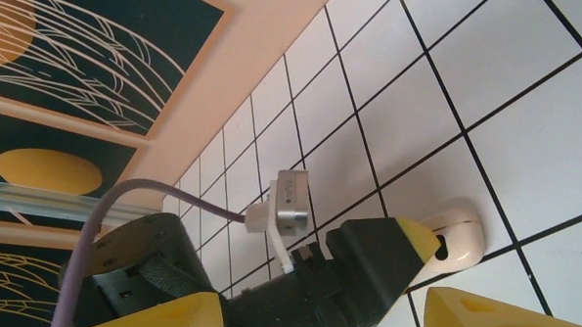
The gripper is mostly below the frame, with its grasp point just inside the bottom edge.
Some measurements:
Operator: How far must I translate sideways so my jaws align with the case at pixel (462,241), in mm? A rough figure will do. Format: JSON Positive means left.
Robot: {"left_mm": -105}
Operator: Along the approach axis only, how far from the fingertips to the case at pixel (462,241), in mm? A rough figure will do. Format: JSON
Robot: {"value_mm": 157}
